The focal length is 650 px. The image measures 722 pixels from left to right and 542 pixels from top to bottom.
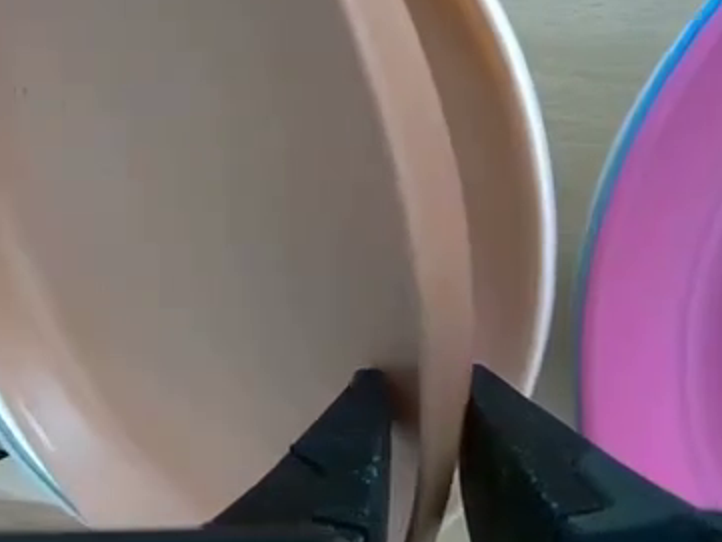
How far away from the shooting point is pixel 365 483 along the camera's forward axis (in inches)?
2.60

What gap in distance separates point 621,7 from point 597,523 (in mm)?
286

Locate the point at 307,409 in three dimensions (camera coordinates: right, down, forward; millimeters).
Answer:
(-11, 30, 139)

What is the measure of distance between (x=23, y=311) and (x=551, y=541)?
0.182 meters

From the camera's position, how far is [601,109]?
0.970 ft

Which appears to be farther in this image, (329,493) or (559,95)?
(559,95)

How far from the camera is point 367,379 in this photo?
0.098 meters

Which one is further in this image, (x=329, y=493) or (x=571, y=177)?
(x=571, y=177)

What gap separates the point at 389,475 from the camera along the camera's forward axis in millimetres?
80

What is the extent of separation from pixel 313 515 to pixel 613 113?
0.914ft

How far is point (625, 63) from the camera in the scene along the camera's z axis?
29.1 centimetres

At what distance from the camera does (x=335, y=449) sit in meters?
0.074

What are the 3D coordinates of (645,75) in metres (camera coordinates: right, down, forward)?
(0.126, -0.087, 0.289)

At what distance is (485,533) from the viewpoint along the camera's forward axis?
85mm

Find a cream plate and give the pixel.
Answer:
[513,267]

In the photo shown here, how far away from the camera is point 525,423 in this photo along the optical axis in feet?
0.268

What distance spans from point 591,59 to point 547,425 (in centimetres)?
25.6

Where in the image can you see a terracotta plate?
(171, 225)
